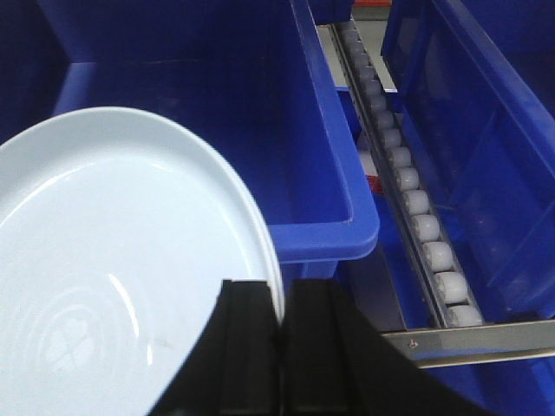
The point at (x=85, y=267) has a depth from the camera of 16 centimeters.
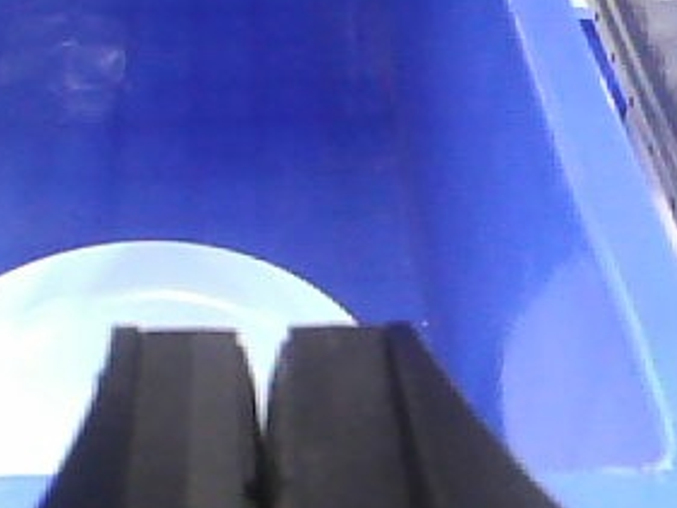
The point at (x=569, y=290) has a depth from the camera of 28 centimeters.
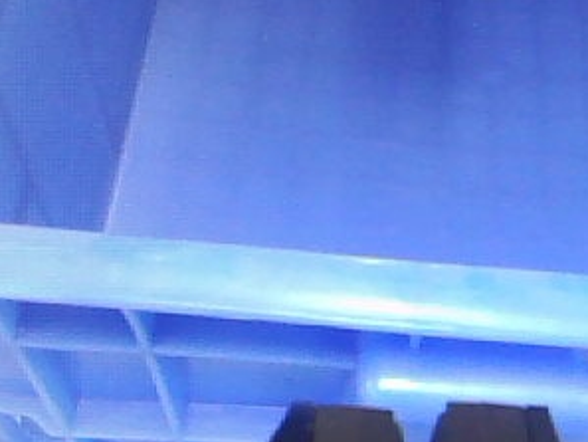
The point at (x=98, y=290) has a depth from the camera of 18 centimeters.
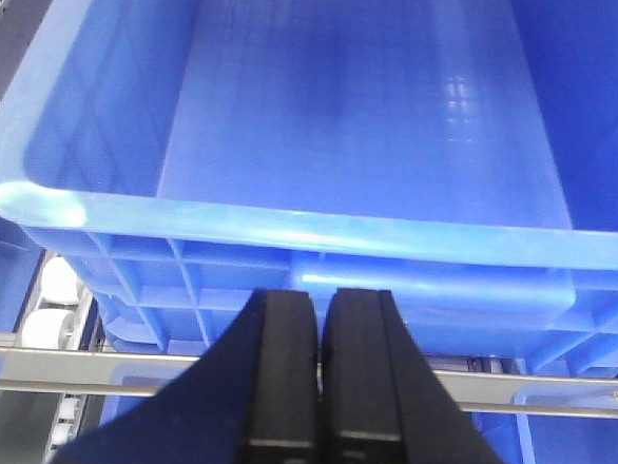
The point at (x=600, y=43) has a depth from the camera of 36 centimeters.
